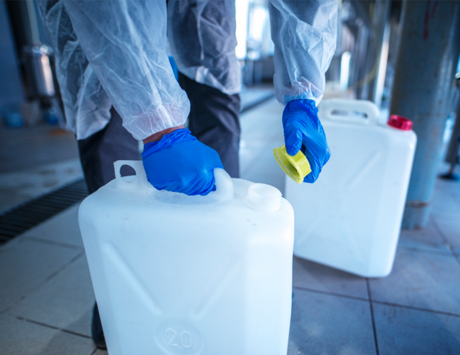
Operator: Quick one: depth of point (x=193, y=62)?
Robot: It's 78.8 centimeters away.
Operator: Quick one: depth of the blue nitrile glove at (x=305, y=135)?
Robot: It's 53.5 centimeters away.
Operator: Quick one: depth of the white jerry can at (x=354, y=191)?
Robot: It's 85.4 centimeters away.
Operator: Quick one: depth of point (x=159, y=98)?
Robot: It's 51.2 centimeters away.
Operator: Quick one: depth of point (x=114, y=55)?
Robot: It's 49.6 centimeters away.
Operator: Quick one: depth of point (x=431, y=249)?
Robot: It's 105.5 centimeters away.
